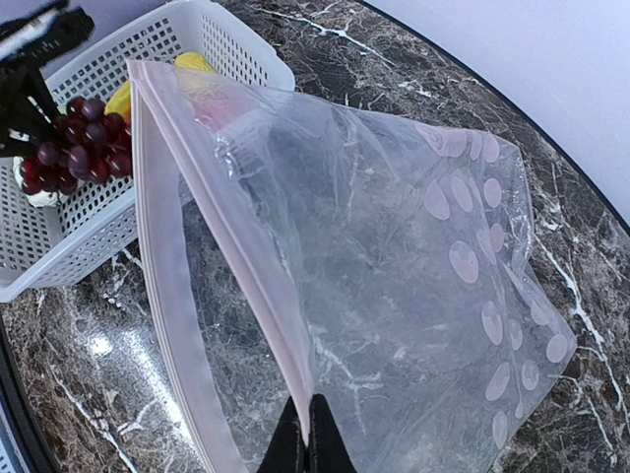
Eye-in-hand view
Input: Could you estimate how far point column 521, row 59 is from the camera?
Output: About 13.0 inches.
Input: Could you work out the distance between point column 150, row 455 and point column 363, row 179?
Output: About 13.2 inches.
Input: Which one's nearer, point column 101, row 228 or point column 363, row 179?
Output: Point column 101, row 228.
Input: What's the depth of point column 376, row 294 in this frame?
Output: About 11.4 inches.
